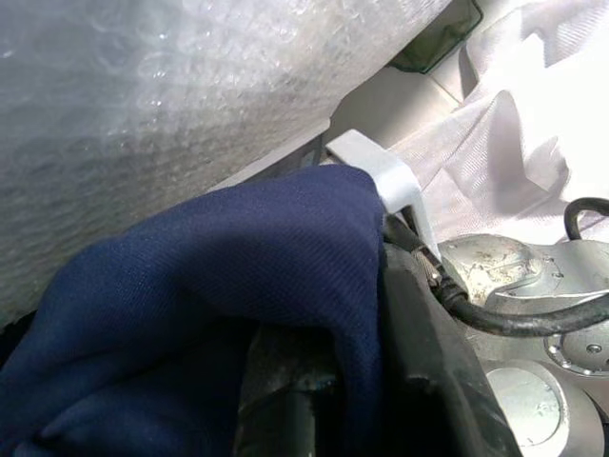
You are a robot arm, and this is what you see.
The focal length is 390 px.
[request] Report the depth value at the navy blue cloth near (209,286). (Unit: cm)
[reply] 6.5
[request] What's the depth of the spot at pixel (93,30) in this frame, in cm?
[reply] 7.3
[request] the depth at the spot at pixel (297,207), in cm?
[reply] 6.7
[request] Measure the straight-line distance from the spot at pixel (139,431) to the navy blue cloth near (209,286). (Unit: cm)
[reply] 4.4
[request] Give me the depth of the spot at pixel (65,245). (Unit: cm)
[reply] 13.8
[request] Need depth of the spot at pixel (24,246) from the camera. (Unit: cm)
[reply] 12.2
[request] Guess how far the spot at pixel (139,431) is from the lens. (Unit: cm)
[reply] 8.4
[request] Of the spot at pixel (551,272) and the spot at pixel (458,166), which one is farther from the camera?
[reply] spot at pixel (458,166)
